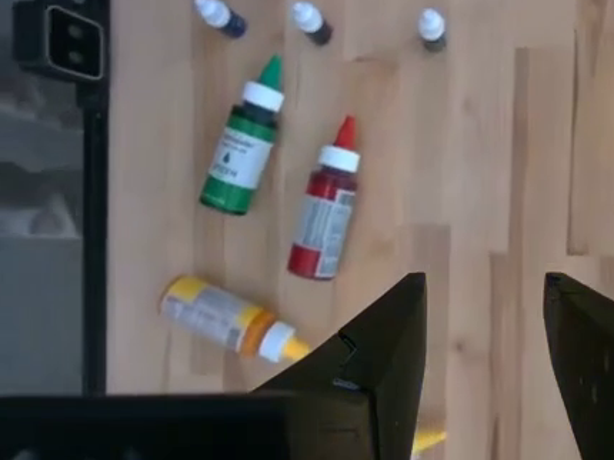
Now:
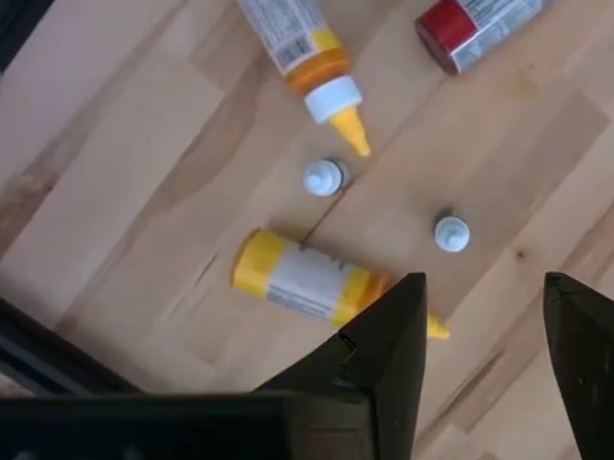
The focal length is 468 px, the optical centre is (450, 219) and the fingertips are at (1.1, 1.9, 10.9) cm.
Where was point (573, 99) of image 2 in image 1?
[417, 231]
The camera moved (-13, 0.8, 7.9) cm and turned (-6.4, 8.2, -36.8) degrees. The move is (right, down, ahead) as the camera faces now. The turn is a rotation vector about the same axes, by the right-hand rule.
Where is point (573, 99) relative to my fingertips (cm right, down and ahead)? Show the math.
In image 1: (417, 231)
Lens distortion: small
With the camera's turn undone = (417, 231) rotated by (6.4, -8.2, 36.8) degrees = (369, 138)
Parallax in x = 369 - 573 = -204 px
Pixels from centre = 369 - 450 = -81 px
Depth = (focal length · move right - pixels from centre · move ahead) / parallax = (468 · (-13) - (-81) · 7.9) / (-204) = (-6084 - (-639.9)) / (-204) = -5444.1 / (-204) = 26.7 cm
Right of the camera = (x - centre x) · depth / focal length = (573 - 450) · 26.7 / 468 = 7.0 cm
Down from the camera = (y - centre y) · depth / focal length = (99 - 219) · 26.7 / 468 = -6.8 cm
From the fingertips = (right, down, depth) - fingertips = (7.0, -6.8, 26.7) - (1.1, 1.9, 10.9) = (5.9, -8.7, 15.8) cm
Would closing now pinch that exact spot? no
